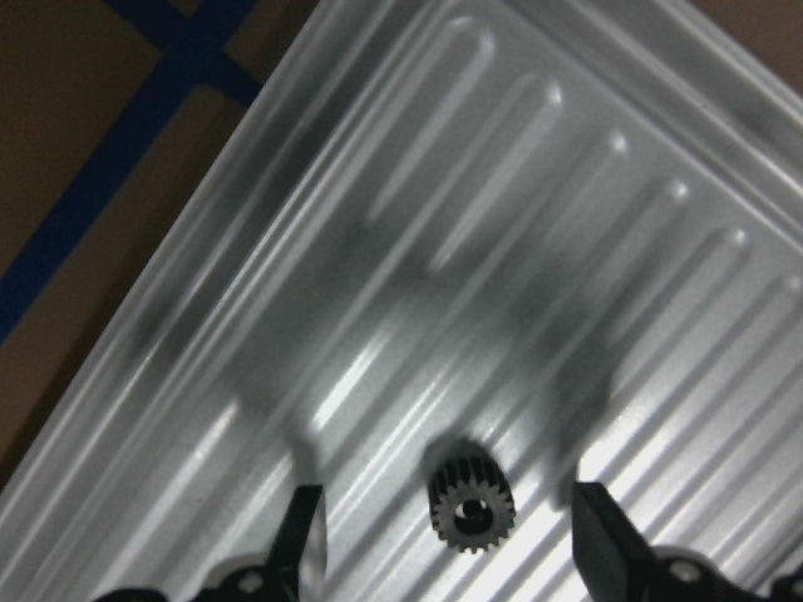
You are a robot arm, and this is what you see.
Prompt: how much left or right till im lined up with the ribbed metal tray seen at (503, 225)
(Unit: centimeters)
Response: right: 1.3 cm

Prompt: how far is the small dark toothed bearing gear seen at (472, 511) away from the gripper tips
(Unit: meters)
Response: 0.015 m

